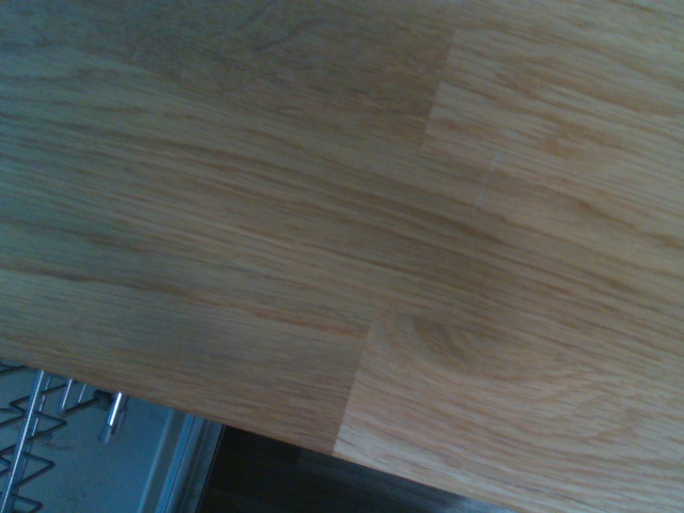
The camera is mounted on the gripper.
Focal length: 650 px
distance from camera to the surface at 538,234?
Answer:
Its depth is about 209 millimeters.
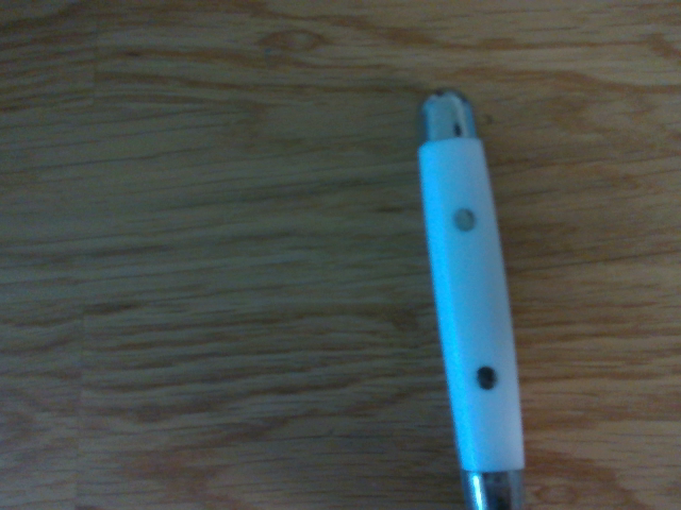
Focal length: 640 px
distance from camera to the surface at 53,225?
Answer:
Its depth is about 162 millimeters.
